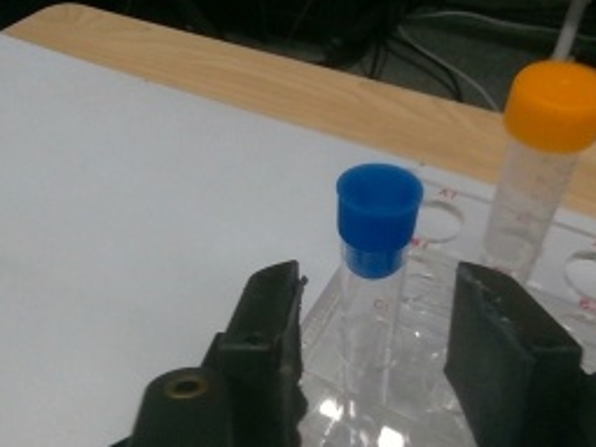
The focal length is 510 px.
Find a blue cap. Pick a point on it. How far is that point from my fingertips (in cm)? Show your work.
Where the fingertips would meet: at (366, 307), depth ≈ 11.2 cm
Blue cap: at (379, 190), depth ≈ 9.7 cm
Forward = object depth - fingertip depth = 9.7 - 11.2 = -1.5 cm
Right of the fingertips ≈ 0.1 cm
Down from the fingertips ≈ -2.3 cm
Straight-line distance = sqrt(forward^2 + right^2 + down^2) = sqrt((-1.5)^2 + 0.1^2 + (-2.3)^2) = 2.7 cm
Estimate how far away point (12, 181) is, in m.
0.28
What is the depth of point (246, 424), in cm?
7.4
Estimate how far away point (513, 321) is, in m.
0.08
